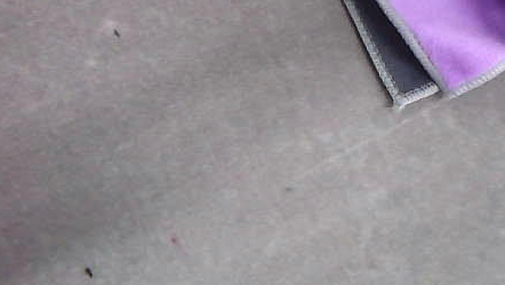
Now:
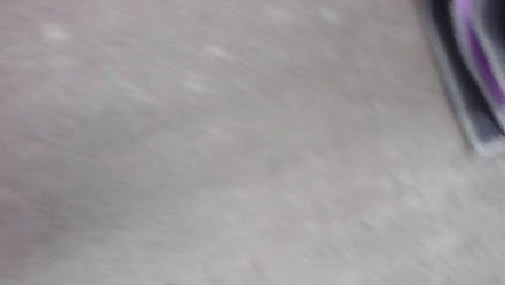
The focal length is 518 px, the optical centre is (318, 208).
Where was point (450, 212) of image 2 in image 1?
[374, 166]
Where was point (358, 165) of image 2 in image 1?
[273, 128]
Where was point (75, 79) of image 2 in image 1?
out of view
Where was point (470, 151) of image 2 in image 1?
[389, 104]
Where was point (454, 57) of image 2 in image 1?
[364, 9]
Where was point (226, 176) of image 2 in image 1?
[135, 152]
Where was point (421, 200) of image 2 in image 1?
[342, 158]
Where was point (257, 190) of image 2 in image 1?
[170, 163]
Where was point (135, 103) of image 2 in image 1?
[30, 87]
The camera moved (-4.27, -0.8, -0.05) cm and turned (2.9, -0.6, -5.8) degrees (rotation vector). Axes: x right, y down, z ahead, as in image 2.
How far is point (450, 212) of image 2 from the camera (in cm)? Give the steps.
In image 1: (374, 166)
Lens distortion: small
Corrected for the turn = (374, 166) rotated by (-2.9, 0.6, 5.8) degrees = (382, 198)
Parallax in x = 382 - 450 = -68 px
Pixels from centre = 382 - 318 = 64 px
Depth = (focal length × move right - pixels from centre × move ahead) / parallax = (518 × (-4.27) - 64 × (-0.05)) / (-68) = (-2211.86 - (-3.2)) / (-68) = -2208.66 / (-68) = 32.5 cm
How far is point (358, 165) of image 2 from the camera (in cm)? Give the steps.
In image 1: (273, 128)
Lens distortion: small
Corrected for the turn = (273, 128) rotated by (-2.9, 0.6, 5.8) degrees = (286, 151)
Parallax in x = 286 - 358 = -72 px
Pixels from centre = 286 - 318 = -32 px
Depth = (focal length × move right - pixels from centre × move ahead) / parallax = (518 × (-4.27) - (-32) × (-0.05)) / (-72) = (-2211.86 - 1.6) / (-72) = -2213.46 / (-72) = 30.7 cm
